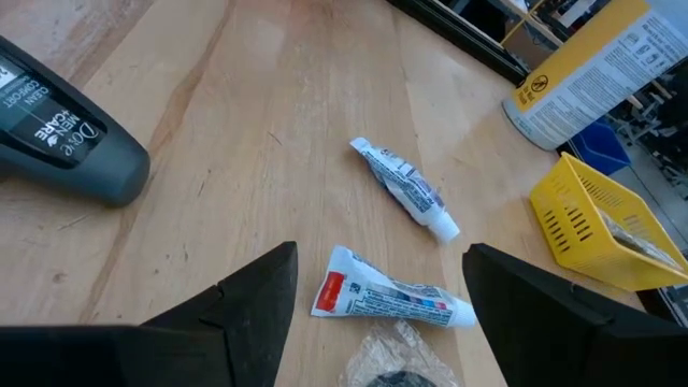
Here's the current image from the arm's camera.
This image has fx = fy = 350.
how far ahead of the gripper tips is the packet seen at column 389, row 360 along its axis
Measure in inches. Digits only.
1.6
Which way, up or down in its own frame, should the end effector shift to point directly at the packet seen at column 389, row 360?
down
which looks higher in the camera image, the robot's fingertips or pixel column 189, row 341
the robot's fingertips
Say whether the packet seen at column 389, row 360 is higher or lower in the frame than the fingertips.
lower
